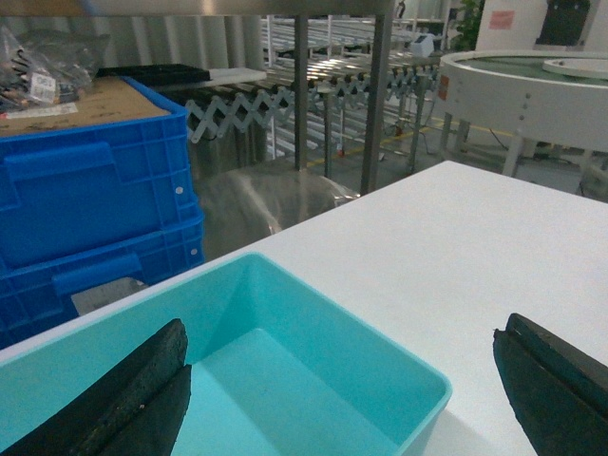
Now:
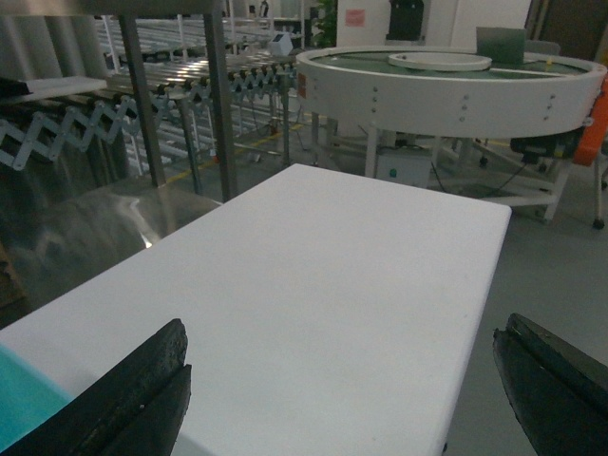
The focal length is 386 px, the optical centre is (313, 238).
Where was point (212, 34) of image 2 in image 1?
[380, 34]
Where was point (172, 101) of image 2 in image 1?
[318, 94]
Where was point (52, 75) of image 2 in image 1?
[222, 66]
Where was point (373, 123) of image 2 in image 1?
[519, 130]
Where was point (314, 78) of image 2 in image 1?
[459, 81]
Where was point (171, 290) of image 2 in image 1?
[345, 252]
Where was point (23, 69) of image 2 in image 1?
[201, 61]
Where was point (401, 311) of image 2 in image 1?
[569, 307]
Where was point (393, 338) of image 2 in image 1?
[562, 329]
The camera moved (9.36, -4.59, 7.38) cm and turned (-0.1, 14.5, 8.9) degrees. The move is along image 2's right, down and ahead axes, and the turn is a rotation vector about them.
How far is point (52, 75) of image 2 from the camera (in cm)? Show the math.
In image 1: (222, 66)
Lens distortion: small
Without the rotation = (222, 66) rotated by (0.1, -14.5, -8.9) degrees = (80, 72)
Parallax in x = 80 - 52 = 28 px
Pixels from centre = 80 - 313 = -233 px
Depth = (focal length · move right - pixels from centre · move ahead) / parallax = (386 · 9.36 - (-233) · 7.38) / 28 = (3612.96 - (-1719.54)) / 28 = 5332.5 / 28 = 190.4 cm
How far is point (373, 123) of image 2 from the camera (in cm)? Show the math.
In image 1: (519, 130)
Lens distortion: small
Without the rotation = (519, 130) rotated by (0.1, -14.5, -8.9) degrees = (390, 118)
Parallax in x = 390 - 373 = 17 px
Pixels from centre = 390 - 313 = 77 px
Depth = (focal length · move right - pixels from centre · move ahead) / parallax = (386 · 9.36 - 77 · 7.38) / 17 = (3612.96 - 568.26) / 17 = 3044.7 / 17 = 179.1 cm
